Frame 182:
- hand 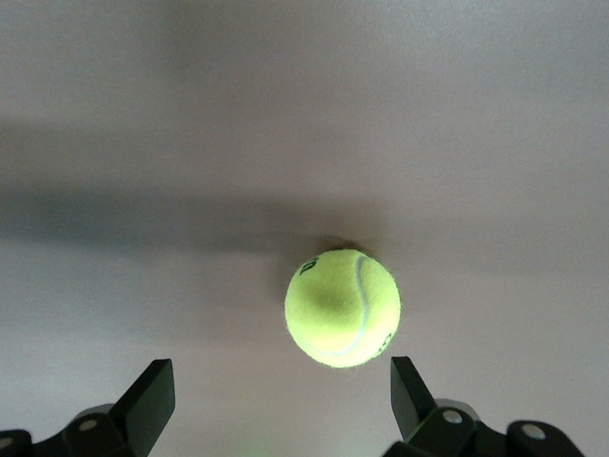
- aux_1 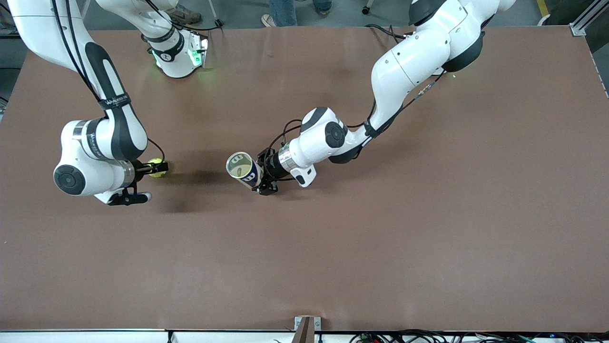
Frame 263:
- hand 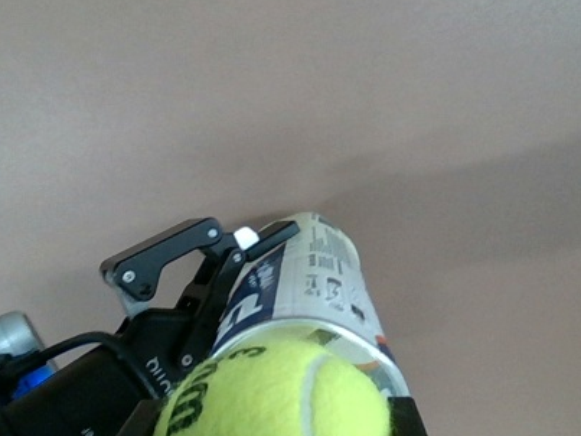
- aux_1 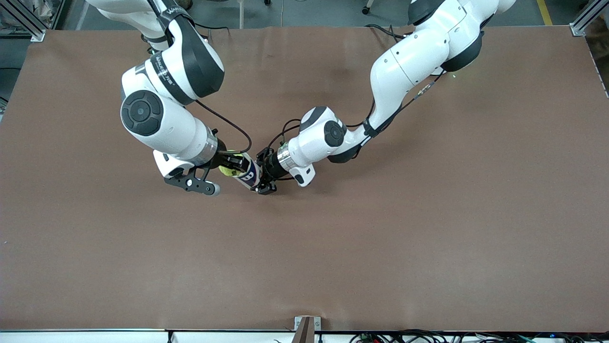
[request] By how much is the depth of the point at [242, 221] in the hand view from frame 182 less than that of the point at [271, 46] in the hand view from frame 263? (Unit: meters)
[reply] 0.171 meters
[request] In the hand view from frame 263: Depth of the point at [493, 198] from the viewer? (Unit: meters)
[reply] 0.404 meters
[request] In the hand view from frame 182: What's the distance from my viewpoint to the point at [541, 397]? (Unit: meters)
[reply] 0.295 meters
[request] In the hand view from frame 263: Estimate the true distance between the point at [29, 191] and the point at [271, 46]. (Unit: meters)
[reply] 0.224 meters
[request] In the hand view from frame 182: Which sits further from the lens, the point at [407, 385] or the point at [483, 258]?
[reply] the point at [483, 258]
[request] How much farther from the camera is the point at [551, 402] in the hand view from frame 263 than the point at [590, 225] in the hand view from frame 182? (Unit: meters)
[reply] 0.232 meters
